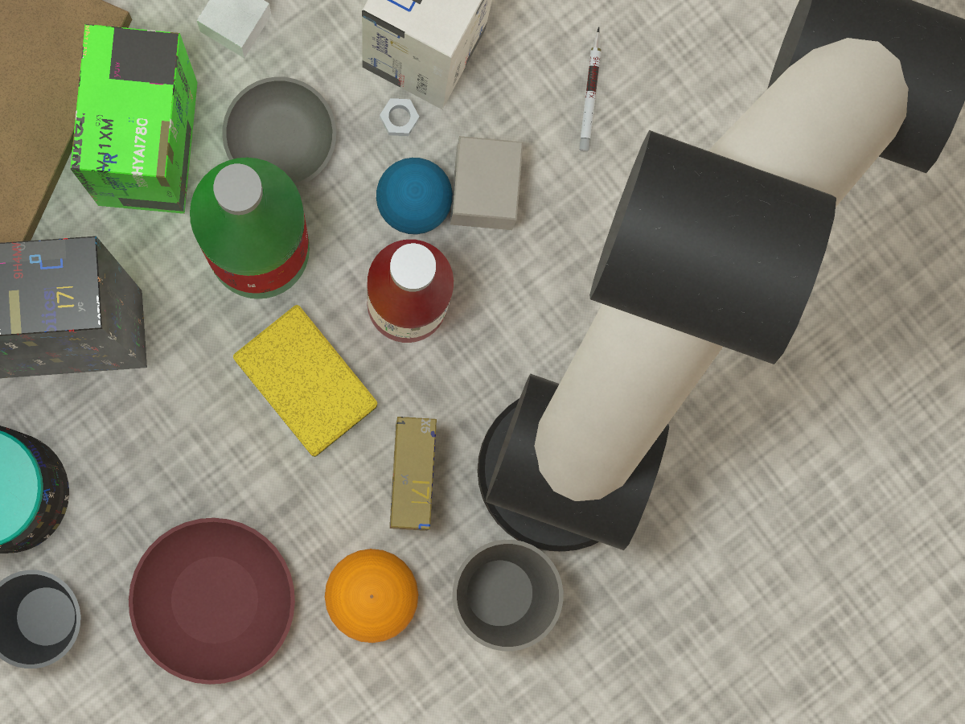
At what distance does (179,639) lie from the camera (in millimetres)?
1782

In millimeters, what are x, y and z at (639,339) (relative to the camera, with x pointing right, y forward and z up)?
(84, 1303, 12)

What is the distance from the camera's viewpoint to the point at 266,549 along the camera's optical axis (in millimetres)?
1772

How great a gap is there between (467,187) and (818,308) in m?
0.285

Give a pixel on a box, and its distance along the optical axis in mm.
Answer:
(412, 473), 1719 mm

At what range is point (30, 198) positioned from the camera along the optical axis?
1.784 meters

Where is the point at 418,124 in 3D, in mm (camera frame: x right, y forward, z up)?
(-48, 1830, 179)

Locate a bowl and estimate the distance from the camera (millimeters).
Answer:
(281, 127), 1821 millimeters

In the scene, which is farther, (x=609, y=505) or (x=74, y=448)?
(x=74, y=448)

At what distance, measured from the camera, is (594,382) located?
4.612 feet

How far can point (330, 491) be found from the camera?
5.922ft

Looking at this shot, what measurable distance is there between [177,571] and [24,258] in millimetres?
368

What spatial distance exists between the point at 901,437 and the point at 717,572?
17.3 cm

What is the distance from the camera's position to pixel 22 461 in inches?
65.32

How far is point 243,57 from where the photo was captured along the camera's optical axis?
71.92 inches

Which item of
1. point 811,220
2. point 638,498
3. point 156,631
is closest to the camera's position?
point 811,220

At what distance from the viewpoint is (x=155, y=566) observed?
1775mm

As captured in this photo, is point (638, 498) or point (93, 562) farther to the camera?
point (93, 562)

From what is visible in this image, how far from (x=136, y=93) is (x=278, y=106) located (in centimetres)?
19.4
